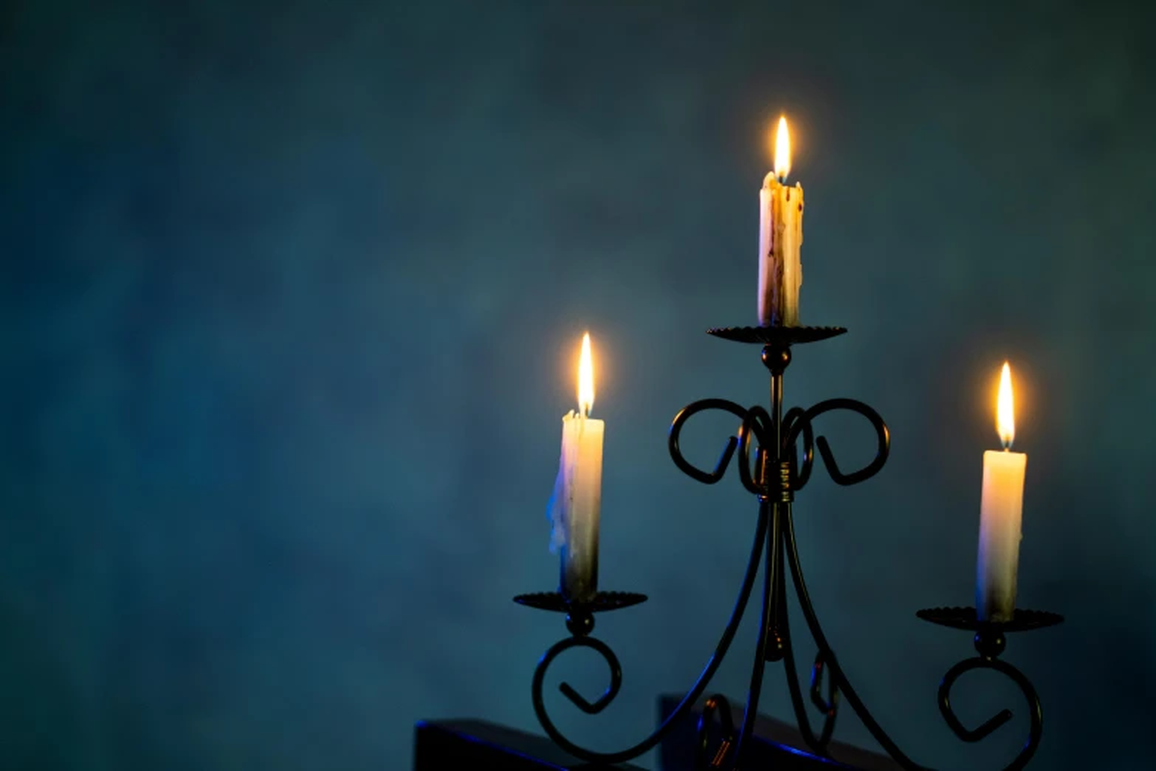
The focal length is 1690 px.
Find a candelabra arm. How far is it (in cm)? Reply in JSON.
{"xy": [617, 672], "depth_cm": 91.8}
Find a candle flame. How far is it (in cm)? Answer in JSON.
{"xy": [585, 377], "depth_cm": 91.9}
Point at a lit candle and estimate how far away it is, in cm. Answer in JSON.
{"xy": [579, 494], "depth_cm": 88.8}
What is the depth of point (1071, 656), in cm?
129.6
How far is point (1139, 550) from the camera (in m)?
1.277
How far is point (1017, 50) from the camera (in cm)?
134.8
